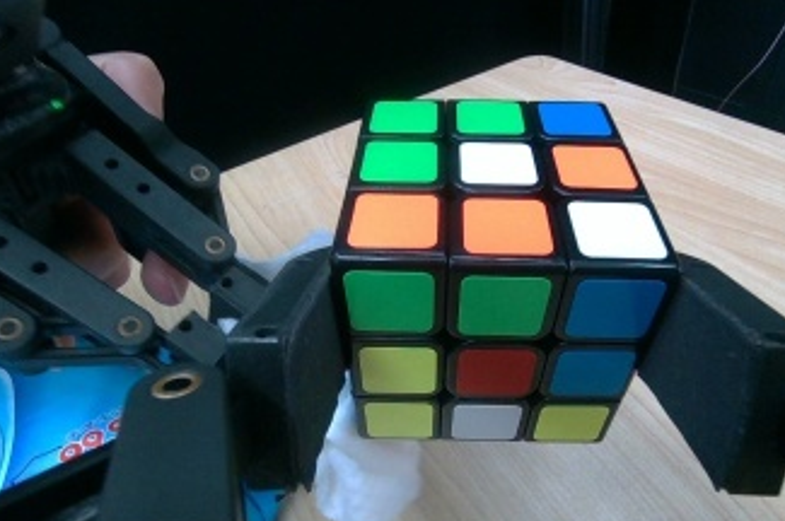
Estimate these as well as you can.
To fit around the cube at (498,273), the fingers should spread 0.05 m.
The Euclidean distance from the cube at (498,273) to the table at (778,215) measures 0.31 m.
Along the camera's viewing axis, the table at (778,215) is 0.32 m out.
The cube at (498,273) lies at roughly 0.07 m from the camera.
